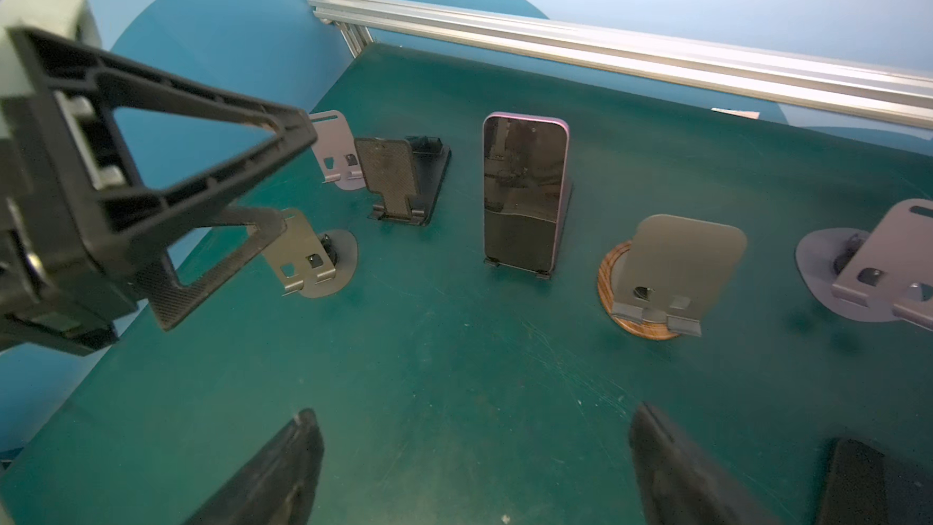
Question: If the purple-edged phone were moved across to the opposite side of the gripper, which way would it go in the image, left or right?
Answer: left

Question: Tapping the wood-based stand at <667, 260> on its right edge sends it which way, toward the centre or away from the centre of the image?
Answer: toward the centre

